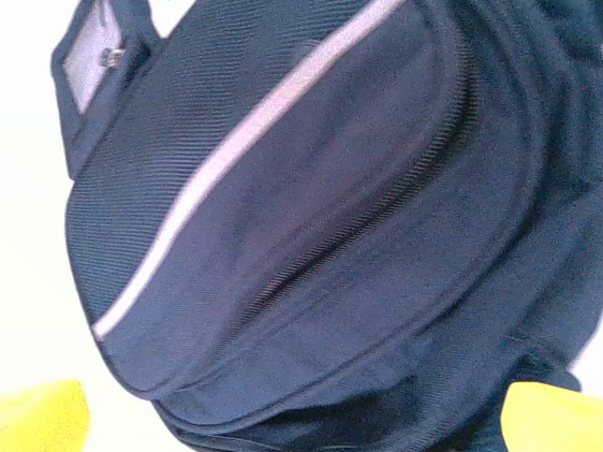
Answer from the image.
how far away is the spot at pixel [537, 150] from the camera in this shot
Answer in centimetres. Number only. 14.8
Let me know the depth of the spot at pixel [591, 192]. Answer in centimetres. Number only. 14.7
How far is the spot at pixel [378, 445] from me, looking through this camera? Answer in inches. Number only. 6.6
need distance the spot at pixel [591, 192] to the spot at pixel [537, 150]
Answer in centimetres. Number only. 2.3
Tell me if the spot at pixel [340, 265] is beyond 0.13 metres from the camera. yes
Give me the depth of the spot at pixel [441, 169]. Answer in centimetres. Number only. 15.1
